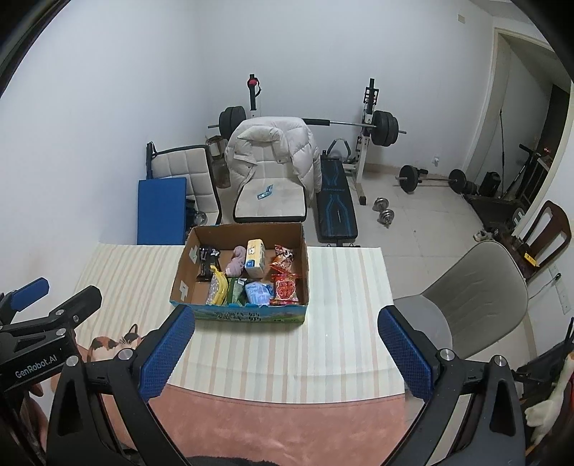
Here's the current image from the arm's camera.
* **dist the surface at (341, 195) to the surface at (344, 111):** 3 ft
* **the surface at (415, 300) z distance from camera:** 3 ft
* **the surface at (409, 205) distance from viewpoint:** 6 ft
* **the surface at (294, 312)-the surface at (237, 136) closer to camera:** the surface at (294, 312)
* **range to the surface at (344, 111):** 6 ft
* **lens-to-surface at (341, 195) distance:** 6 ft
